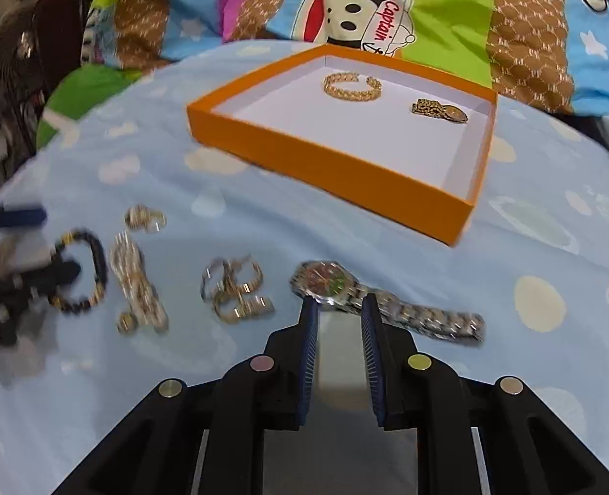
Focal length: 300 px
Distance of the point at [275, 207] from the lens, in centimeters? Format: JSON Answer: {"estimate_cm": 17.2}
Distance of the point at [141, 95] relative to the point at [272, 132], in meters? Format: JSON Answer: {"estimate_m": 0.267}
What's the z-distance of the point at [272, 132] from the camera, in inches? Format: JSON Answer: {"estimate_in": 6.6}
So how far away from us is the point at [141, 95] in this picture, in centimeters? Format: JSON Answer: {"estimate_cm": 30.7}
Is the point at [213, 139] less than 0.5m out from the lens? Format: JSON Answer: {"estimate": true}
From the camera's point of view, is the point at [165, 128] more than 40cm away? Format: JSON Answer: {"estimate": false}
